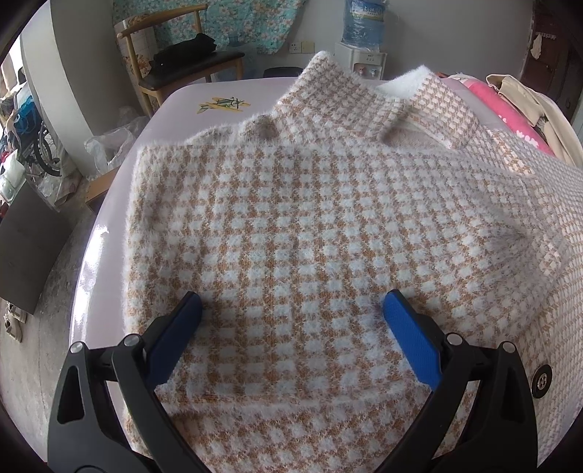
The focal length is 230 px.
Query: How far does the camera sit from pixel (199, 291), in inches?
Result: Pixel (199, 291) sits about 4.4 inches away.
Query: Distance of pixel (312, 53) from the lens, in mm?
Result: 1145 millimetres or so.
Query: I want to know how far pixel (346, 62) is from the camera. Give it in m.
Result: Maybe 1.069 metres.
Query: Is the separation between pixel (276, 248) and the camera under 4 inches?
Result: Nope.
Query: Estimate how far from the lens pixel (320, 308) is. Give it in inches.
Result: Approximately 4.3 inches.
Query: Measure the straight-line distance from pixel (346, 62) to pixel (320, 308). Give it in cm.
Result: They're about 151.0 centimetres apart.
